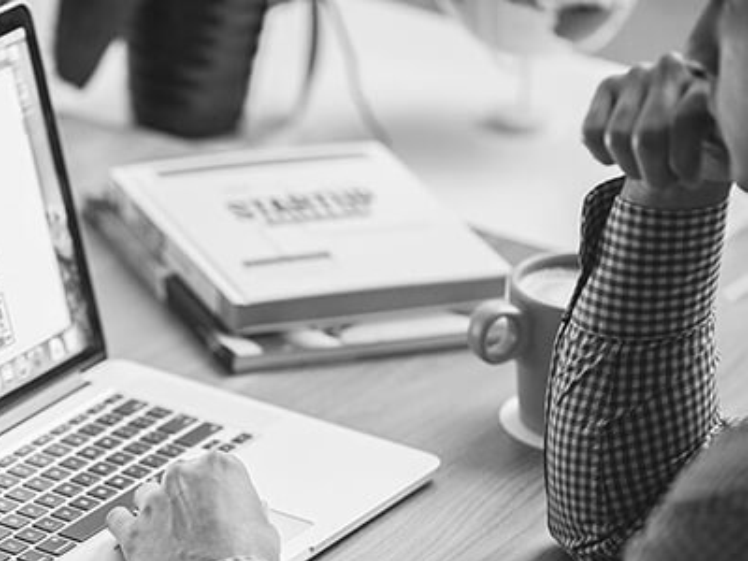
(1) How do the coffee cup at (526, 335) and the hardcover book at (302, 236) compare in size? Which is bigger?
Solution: The hardcover book.
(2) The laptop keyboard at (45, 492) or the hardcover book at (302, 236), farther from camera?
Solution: The hardcover book.
